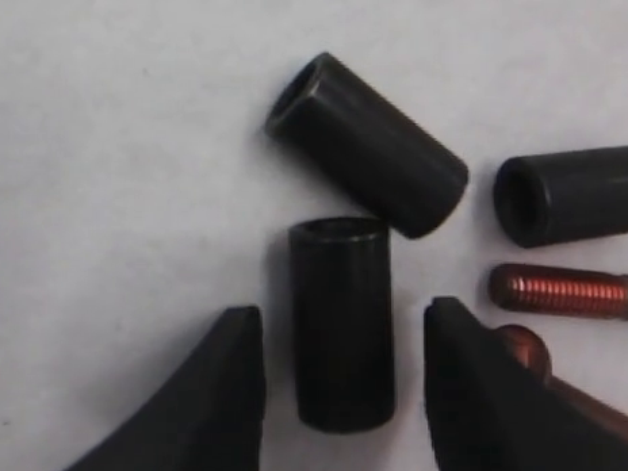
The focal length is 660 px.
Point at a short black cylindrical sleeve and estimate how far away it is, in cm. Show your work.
Pixel: (341, 326)
Edge pixels: (337, 218), (345, 433)
Size in pixels = sqrt((345 - 337)**2 + (433 - 218)**2) = 215 px
Real size ~ 3.5 cm
Depth = focal length * real size / size in pixels = 660 * 3.5 / 215 = 10.7 cm
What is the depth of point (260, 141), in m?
0.116
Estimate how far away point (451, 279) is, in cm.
13.0
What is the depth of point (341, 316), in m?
0.108
